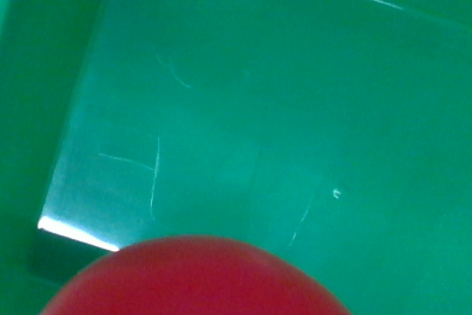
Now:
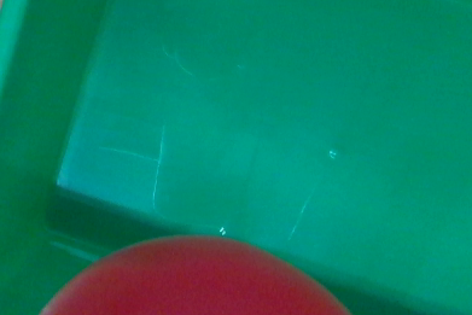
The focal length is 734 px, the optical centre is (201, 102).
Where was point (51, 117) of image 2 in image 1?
[30, 159]
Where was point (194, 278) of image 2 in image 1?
moved
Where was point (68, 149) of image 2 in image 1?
[50, 188]
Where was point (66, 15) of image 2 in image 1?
[44, 50]
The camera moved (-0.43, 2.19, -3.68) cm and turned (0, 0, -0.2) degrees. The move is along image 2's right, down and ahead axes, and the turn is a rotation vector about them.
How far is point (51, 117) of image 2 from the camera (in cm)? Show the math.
Match in image 1: (30, 159)
Lens distortion: small
Corrected for the turn = (30, 159) rotated by (0, 0, 0.2) degrees = (30, 158)
Shift in y = 158 − 117 = 41 px
Pixels from centre = 158 − 102 = 56 px
Depth = (focal length × move down − pixels from centre × move ahead) / shift = (734 × 2.19 − 56 × (-3.68)) / 41 = (1607.46 − (-206.08)) / 41 = 1813.54 / 41 = 44.2 cm
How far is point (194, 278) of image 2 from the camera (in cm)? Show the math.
Match in image 1: it moved, so can't triangulate
Depth by eye ≈ 12.8 cm
